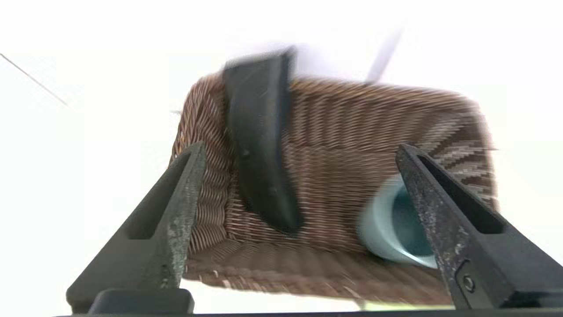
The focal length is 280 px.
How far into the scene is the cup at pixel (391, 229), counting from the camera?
24 cm.

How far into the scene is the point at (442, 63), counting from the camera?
26 cm.

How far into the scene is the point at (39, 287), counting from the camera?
32 cm.

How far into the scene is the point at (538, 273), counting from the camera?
6 cm.

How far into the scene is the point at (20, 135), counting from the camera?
35 cm.

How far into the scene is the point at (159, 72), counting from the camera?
32 cm.

